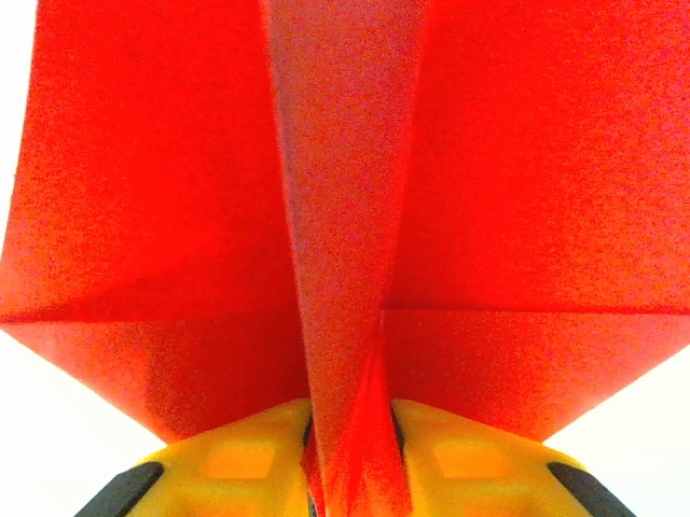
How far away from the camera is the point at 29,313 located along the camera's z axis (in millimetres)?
94

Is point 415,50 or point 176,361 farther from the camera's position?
point 176,361

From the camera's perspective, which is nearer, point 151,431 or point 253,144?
point 253,144

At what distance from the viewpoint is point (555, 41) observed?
0.075m

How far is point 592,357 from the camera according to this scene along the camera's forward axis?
0.319 ft

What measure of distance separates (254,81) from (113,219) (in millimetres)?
41

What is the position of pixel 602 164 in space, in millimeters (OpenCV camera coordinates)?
(51, -20, 84)

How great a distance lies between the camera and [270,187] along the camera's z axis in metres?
0.086

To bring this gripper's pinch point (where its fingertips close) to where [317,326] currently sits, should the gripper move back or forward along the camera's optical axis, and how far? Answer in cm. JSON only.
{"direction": "back", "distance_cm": 1.7}

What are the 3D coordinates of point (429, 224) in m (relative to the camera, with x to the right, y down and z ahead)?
(0.017, -0.008, 0.088)

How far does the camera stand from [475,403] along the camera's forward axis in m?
0.099

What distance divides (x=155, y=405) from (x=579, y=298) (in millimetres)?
103

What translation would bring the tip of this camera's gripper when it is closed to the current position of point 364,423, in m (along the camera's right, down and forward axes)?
(0.003, 0.001, -0.001)

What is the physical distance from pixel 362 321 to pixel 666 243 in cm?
6.7

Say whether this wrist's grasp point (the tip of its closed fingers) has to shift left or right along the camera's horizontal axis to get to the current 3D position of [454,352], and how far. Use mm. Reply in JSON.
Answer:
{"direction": "right", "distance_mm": 23}

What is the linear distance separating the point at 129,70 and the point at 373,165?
0.048 metres

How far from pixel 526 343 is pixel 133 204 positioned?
9.1 cm

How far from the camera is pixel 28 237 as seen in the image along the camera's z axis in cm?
8.7

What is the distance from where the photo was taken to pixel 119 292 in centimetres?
9.3

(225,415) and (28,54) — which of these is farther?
(225,415)

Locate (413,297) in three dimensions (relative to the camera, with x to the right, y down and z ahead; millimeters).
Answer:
(15, 8, 92)

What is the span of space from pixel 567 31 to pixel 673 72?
0.022 metres

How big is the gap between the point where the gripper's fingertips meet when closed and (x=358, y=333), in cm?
2.1

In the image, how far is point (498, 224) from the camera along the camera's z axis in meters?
0.088

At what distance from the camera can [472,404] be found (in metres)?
0.099
